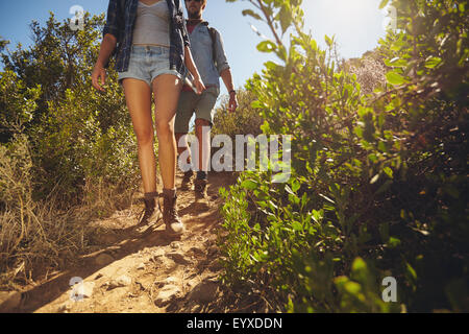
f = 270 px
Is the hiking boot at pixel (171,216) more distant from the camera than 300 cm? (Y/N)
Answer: N
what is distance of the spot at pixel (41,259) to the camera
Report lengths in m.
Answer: 1.345 m
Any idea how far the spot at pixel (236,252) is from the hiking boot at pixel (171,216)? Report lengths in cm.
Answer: 65.5 cm
